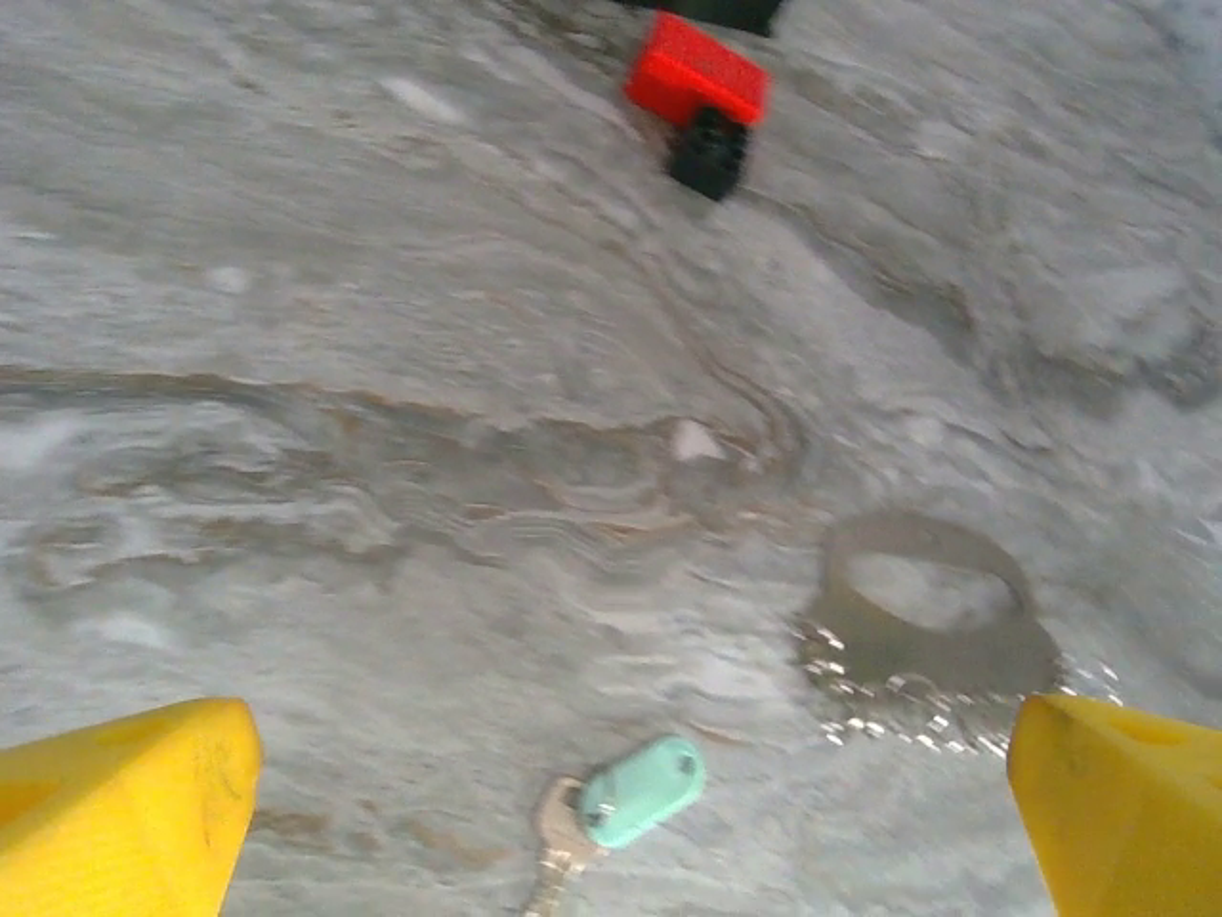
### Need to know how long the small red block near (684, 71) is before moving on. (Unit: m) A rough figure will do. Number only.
0.06

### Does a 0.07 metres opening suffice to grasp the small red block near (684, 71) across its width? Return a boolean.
True

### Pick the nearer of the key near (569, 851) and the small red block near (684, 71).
key

